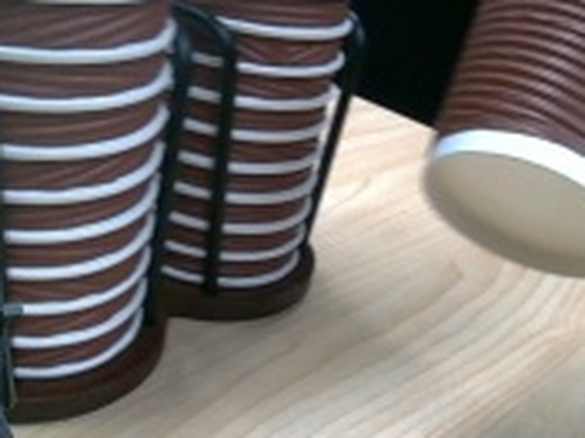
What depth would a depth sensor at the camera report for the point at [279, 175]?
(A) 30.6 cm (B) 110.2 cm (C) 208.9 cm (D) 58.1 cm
(A) 30.6 cm
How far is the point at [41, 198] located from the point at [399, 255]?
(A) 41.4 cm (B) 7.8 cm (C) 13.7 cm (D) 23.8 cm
(D) 23.8 cm
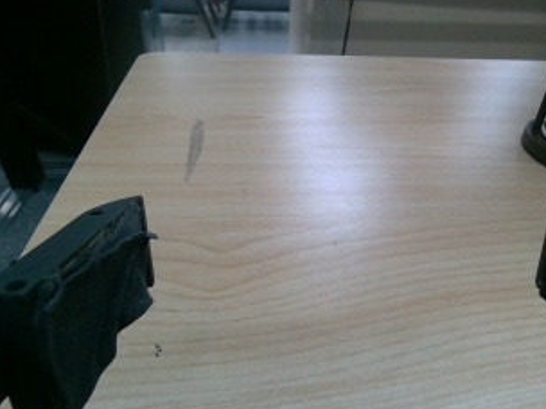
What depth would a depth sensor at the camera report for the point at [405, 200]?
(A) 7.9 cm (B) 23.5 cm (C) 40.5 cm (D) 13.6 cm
(B) 23.5 cm
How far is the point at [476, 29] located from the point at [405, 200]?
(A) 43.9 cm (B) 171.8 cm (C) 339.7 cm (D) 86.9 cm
(B) 171.8 cm
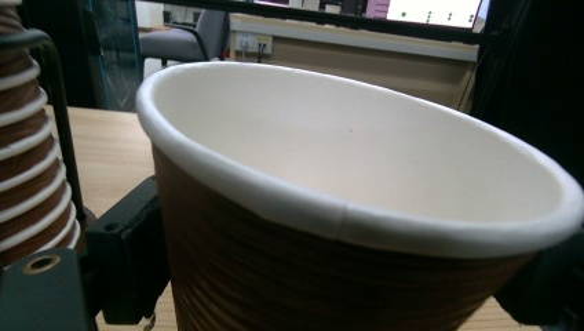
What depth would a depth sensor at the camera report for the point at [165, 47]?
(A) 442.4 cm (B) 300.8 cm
(B) 300.8 cm
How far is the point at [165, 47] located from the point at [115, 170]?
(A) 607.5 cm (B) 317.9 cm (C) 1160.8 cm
(B) 317.9 cm
